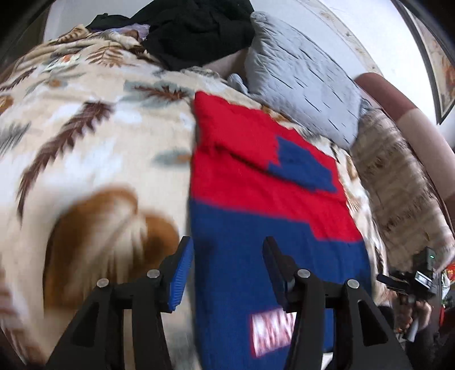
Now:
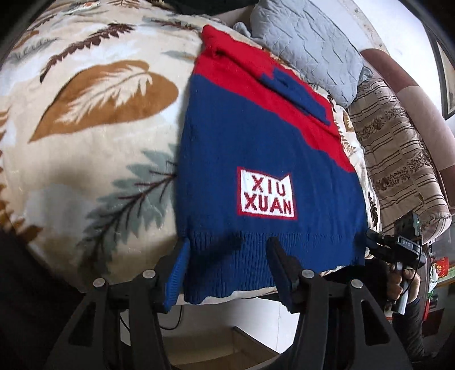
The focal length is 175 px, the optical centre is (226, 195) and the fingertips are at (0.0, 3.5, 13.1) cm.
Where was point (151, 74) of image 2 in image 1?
[143, 214]
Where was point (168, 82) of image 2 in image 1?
[164, 224]
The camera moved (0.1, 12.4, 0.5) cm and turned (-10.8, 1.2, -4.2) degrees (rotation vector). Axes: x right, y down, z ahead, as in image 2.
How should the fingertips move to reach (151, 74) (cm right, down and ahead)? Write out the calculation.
In image 1: (143, 214)
Lens distortion: too large to triangulate
Depth ~ 15.5 cm
Right of the camera ~ -8.8 cm
Down from the camera ~ -14.3 cm
From the fingertips = (right, down, depth) - fingertips = (-8.8, -14.3, 15.5) - (0.0, 3.5, 13.1) = (-8.8, -17.8, 2.4) cm
Between the fingers? no
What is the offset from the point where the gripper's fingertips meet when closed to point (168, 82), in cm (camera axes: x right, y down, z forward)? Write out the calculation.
In image 1: (164, 224)
Lens distortion: too large to triangulate
Depth ~ 16.6 cm
Right of the camera ~ -6.9 cm
Down from the camera ~ -13.4 cm
From the fingertips = (right, down, depth) - fingertips = (-6.9, -13.4, 16.6) - (0.0, 3.5, 13.1) = (-6.9, -16.9, 3.5) cm
Between the fingers? no
